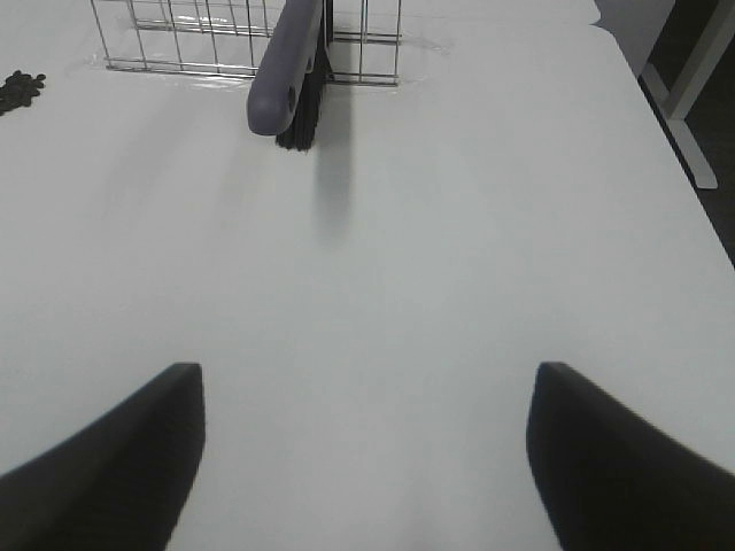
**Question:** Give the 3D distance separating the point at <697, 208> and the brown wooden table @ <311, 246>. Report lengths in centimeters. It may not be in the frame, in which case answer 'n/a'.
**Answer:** n/a

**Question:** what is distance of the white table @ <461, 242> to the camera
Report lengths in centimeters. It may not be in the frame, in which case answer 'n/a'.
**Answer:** 46.0 centimetres

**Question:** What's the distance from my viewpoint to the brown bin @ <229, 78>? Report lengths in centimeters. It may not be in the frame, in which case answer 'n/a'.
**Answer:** n/a

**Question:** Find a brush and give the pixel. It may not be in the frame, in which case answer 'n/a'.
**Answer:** <284, 70>

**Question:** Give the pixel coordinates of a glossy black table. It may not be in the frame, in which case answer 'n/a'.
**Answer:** n/a

